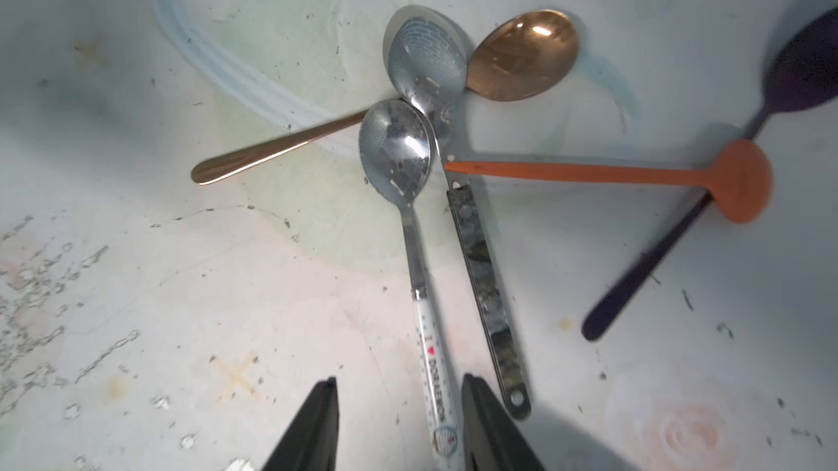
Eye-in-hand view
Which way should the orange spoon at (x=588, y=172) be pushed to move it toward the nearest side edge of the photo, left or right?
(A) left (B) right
B
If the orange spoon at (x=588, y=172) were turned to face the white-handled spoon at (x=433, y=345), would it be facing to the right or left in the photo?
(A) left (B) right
A
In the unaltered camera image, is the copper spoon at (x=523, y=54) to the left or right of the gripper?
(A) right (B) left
A
